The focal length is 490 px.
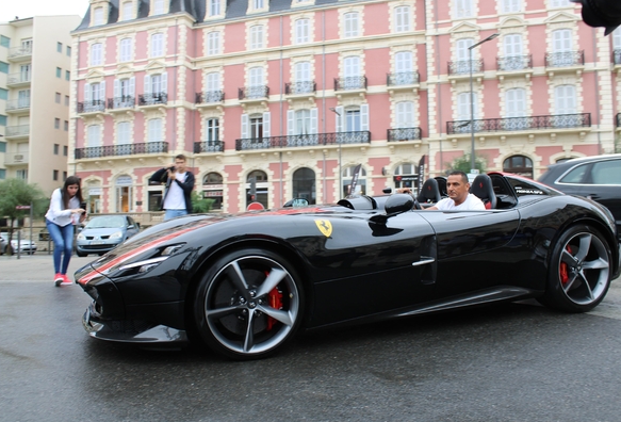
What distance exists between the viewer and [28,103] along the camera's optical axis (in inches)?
1806

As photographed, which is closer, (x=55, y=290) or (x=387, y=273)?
(x=387, y=273)

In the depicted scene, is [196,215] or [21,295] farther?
[21,295]

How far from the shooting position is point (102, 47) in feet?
119

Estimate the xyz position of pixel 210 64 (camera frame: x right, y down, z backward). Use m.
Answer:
(-7.04, -10.29, -34.53)

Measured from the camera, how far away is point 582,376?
2336 mm

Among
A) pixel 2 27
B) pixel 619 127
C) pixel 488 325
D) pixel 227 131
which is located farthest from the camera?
pixel 2 27

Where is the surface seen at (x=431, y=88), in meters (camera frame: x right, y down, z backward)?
(7.22, -7.25, -29.12)

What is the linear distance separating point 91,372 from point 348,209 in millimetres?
1756

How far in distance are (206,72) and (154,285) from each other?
34.5m

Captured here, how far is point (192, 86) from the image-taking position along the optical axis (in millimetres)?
35077

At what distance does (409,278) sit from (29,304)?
3.50 m

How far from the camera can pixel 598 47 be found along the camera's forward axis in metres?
27.1

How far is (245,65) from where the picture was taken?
1333 inches

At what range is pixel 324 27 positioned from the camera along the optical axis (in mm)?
32405

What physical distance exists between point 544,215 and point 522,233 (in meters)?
0.28

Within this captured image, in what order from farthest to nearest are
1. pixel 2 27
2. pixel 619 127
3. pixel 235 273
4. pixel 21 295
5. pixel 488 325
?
pixel 2 27, pixel 619 127, pixel 21 295, pixel 488 325, pixel 235 273

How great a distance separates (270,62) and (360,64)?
626 cm

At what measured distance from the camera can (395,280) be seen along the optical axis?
290 centimetres

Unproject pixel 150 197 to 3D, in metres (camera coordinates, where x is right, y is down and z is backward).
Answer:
(-11.08, -0.92, -34.15)

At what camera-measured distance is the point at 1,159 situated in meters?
45.6

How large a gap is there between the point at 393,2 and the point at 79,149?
79.6 ft

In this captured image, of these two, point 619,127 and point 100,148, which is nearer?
point 619,127
